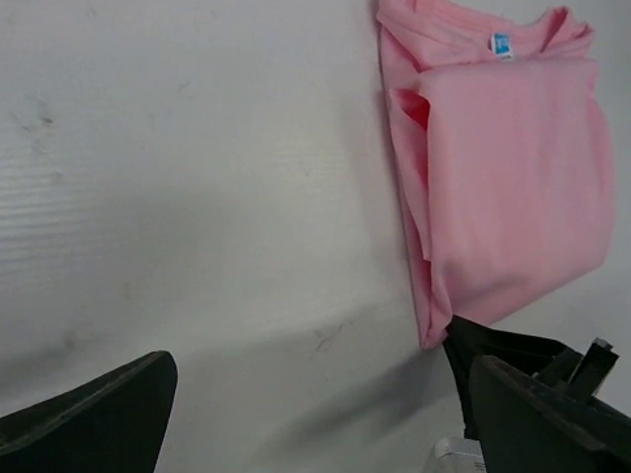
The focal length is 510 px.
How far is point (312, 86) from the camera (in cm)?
27.3
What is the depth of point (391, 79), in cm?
29.9
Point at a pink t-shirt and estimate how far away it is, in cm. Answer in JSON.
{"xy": [501, 137], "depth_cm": 32.5}
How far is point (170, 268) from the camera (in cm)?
22.8
